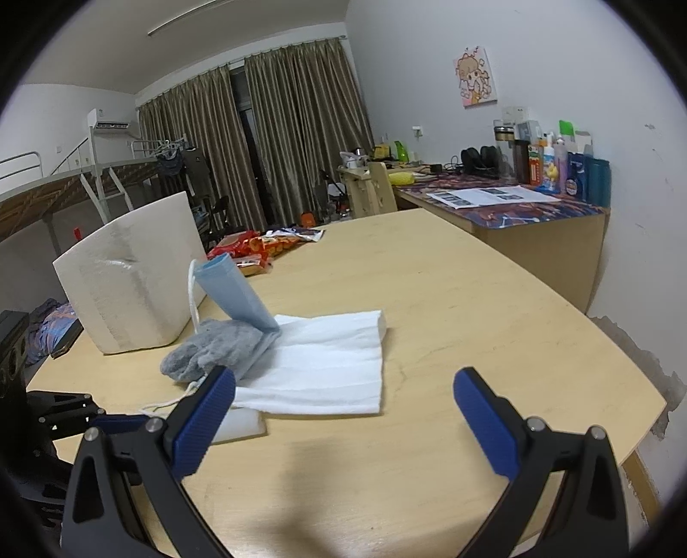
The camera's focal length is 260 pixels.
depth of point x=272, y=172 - 3.236 m
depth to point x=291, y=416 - 0.161 m
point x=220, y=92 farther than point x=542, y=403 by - 2.451 m
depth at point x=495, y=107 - 0.803 m
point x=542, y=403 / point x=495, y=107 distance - 1.252 m
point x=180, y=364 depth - 0.195 m
